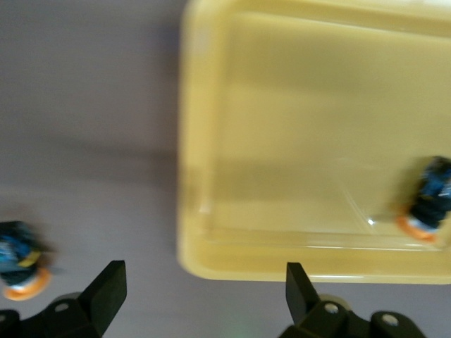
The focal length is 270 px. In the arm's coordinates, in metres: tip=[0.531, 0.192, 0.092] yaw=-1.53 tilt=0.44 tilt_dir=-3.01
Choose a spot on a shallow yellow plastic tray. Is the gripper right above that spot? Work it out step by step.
Shallow yellow plastic tray: at (315, 102)
Spot straight below the gripper: (209, 182)
Error right in the picture: about 0.085 m
Error up in the picture: about 0.070 m
Picture right, in the arm's axes = (cos(yaw), sin(yaw)) = (cos(-1.53), sin(-1.53)) = (0.041, -0.999)
Picture up, in the arm's axes = (-sin(yaw), cos(yaw)) = (0.999, 0.041)
Move = error right * picture right + error up * picture up = 0.085 * (0.041, -0.999) + 0.070 * (0.999, 0.041) = (0.073, -0.082) m
Target = tip + move = (0.531, 0.192) + (0.073, -0.082) = (0.604, 0.110) m
Distance to move = sqrt(0.073^2 + (-0.082)^2) = 0.110 m
Lined up (within 0.02 m)? 0.110 >= 0.02, so no
